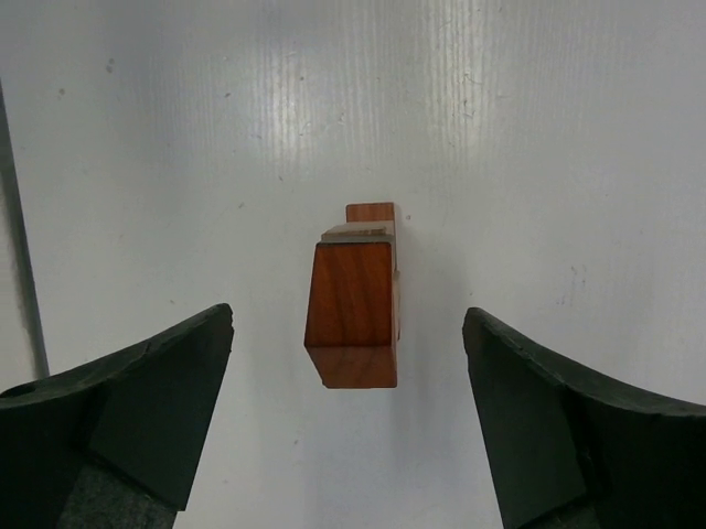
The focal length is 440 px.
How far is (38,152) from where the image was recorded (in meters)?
0.304

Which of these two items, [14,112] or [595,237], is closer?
[595,237]

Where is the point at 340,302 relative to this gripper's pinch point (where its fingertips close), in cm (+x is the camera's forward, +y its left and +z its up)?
(0.8, 0.3, 0.4)

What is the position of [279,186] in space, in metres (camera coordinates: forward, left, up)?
(0.288, 0.055, 0.050)

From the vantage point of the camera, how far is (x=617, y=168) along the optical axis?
0.855ft

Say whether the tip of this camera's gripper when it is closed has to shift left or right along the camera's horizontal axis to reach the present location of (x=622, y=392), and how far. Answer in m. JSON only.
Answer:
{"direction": "right", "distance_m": 0.052}

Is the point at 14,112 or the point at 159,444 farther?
the point at 14,112

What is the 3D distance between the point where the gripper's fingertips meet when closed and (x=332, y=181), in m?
0.152

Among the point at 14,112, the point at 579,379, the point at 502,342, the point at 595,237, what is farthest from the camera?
the point at 14,112

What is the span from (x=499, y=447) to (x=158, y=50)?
0.997 ft

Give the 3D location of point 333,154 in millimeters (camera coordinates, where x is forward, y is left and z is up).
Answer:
(280, 18, 69)

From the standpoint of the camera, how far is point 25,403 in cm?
6.6

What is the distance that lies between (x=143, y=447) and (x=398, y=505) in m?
0.277

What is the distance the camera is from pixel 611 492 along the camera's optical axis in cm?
6.4

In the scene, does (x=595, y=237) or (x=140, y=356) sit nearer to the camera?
(x=140, y=356)

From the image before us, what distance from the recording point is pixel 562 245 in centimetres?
27.3

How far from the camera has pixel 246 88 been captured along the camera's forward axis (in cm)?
27.9

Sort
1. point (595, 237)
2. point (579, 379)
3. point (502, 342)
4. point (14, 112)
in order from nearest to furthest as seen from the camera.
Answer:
point (579, 379) < point (502, 342) < point (595, 237) < point (14, 112)

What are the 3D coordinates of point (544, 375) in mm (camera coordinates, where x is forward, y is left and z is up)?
(86, -36, -23)

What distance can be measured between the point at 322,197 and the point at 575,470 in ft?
0.775

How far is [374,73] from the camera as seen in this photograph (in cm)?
26.8

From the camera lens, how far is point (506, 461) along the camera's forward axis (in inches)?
4.13

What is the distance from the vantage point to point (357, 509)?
0.324 metres

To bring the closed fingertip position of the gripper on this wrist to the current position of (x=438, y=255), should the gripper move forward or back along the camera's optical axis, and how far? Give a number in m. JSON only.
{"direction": "forward", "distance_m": 0.134}

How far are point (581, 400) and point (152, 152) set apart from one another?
0.991ft

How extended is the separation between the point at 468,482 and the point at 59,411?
0.997ft

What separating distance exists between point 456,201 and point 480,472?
0.632 feet
